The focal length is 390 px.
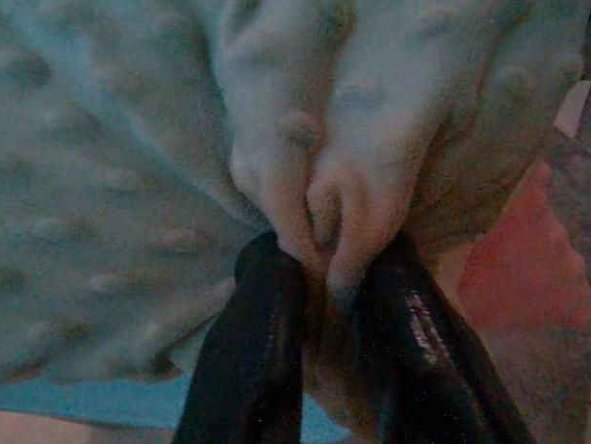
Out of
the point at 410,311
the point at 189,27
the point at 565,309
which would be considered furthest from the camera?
the point at 565,309

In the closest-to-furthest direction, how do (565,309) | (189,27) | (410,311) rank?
(410,311), (189,27), (565,309)

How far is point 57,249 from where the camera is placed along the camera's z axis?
0.301 ft

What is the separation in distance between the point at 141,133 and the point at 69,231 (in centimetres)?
2.9

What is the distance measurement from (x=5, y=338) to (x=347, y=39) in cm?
10.5

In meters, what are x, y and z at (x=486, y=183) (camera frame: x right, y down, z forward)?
(0.045, -0.009, 0.091)

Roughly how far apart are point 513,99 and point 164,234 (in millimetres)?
85

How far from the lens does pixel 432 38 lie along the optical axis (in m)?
0.08

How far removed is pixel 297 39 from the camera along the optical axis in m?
0.08

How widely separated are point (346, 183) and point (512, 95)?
0.04m

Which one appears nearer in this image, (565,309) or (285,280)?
(285,280)

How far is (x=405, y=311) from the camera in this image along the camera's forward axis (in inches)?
2.50

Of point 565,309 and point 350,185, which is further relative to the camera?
point 565,309

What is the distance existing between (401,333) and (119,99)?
0.08 meters

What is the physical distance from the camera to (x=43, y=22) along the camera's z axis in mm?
87

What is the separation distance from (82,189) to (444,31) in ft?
0.28

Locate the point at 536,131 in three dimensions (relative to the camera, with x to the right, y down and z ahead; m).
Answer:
(0.056, -0.021, 0.091)

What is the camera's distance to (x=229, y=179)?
0.297ft

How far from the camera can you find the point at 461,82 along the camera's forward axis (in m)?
0.08

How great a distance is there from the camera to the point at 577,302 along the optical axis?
44.3 cm

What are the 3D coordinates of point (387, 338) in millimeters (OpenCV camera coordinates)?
(15, 19, 65)

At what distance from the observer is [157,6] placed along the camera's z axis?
0.09 m
